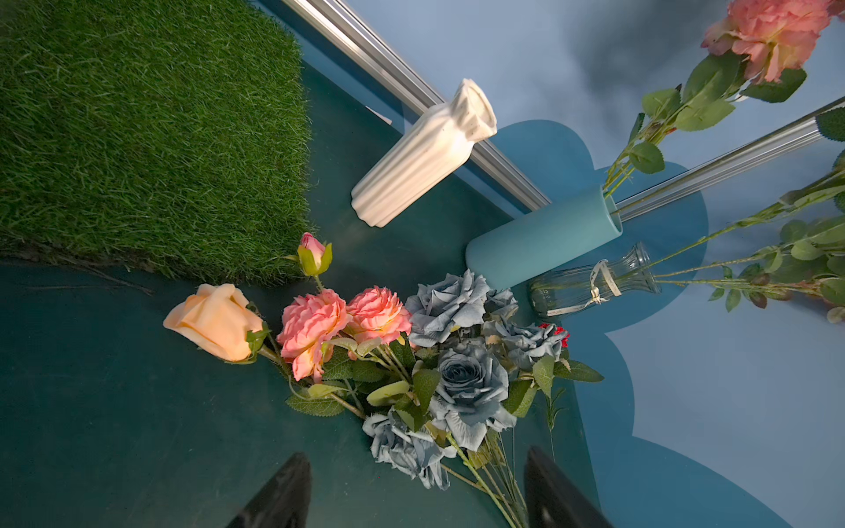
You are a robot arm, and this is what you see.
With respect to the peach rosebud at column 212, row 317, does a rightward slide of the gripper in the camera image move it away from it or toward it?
away from it
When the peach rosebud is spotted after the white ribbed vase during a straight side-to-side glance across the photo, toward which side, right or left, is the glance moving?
left
